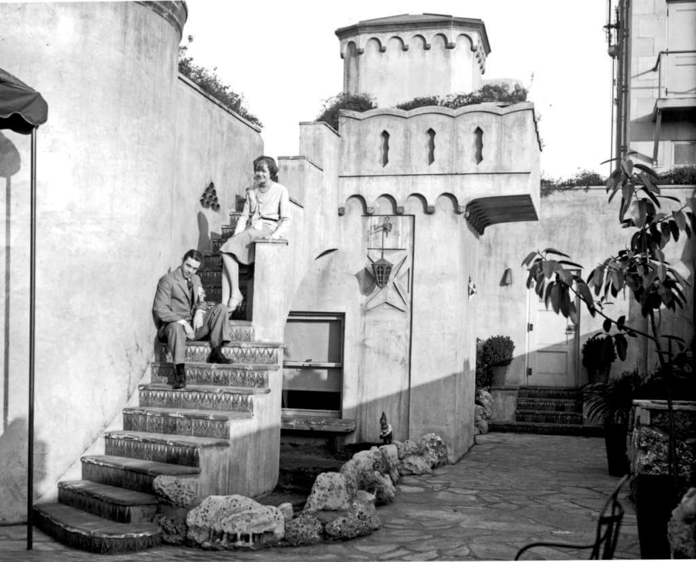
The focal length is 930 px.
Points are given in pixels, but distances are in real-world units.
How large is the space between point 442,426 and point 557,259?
21.9 feet

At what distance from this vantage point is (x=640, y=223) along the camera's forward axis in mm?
6598

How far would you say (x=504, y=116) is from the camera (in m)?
12.4

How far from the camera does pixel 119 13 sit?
959cm

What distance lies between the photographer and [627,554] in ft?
24.7

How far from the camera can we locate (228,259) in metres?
10.4

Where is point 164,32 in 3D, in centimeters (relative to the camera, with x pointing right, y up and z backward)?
(-202, 272, -1023)

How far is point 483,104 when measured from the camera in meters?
12.5

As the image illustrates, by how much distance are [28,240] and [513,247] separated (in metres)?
12.6

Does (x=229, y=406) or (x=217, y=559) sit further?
(x=229, y=406)

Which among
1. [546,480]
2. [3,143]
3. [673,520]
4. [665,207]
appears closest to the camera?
[673,520]

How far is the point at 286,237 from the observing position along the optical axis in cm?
1084

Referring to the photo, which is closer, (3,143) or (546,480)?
(3,143)

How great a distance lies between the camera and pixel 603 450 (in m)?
14.7

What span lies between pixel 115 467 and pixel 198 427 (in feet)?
2.79

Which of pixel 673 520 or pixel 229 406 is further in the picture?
pixel 229 406

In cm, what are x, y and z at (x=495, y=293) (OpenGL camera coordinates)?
(309, -26, -1959)

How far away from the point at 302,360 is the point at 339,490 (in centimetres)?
486

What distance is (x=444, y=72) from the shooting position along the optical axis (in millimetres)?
24219

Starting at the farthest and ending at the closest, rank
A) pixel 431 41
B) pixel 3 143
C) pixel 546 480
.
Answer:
pixel 431 41, pixel 546 480, pixel 3 143

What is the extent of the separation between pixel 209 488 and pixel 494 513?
2841 millimetres

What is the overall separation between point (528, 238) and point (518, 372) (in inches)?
111

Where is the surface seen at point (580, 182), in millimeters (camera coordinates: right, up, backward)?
(5160, 2185, -20672)
